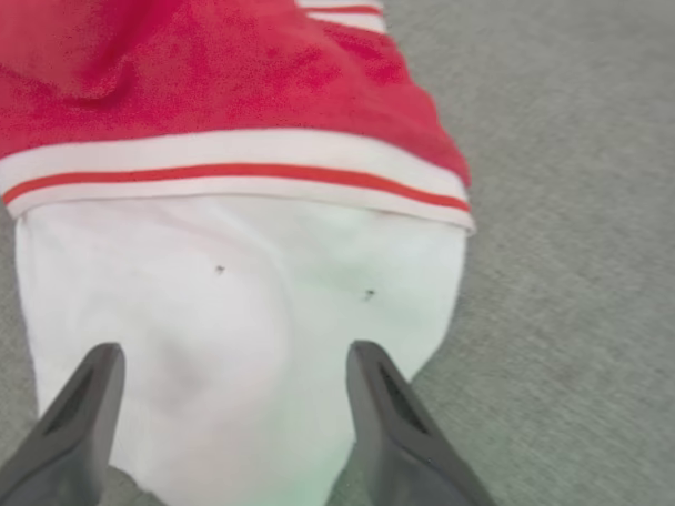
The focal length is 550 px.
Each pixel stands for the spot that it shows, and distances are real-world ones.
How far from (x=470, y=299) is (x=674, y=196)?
0.256 feet

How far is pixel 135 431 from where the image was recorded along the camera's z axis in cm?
12.4

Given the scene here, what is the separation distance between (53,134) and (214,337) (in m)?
0.075

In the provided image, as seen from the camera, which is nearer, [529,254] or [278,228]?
[278,228]

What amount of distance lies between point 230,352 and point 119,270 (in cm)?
3.8

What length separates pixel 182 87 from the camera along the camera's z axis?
0.477 ft

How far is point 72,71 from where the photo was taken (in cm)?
14.0

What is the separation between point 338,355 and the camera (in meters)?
0.137

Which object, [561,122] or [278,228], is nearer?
[278,228]

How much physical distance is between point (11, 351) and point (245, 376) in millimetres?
78

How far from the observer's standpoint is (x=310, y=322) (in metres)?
0.138

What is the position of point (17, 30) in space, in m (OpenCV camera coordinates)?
(-0.088, -0.063, 0.141)

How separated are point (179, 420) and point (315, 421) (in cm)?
3.2

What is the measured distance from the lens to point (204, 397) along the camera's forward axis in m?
0.126

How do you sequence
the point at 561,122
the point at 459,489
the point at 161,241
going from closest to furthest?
the point at 459,489, the point at 161,241, the point at 561,122

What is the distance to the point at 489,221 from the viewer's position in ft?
0.596

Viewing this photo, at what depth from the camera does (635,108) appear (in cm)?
21.7

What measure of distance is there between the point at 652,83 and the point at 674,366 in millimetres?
112

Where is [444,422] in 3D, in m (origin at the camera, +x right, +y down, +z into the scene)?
(0.027, 0.044, 0.151)

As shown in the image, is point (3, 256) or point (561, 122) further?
point (561, 122)

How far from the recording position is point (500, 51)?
0.745 feet

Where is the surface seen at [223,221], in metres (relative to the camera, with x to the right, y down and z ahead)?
(-0.029, -0.008, 0.141)

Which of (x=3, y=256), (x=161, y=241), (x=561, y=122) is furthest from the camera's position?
(x=561, y=122)
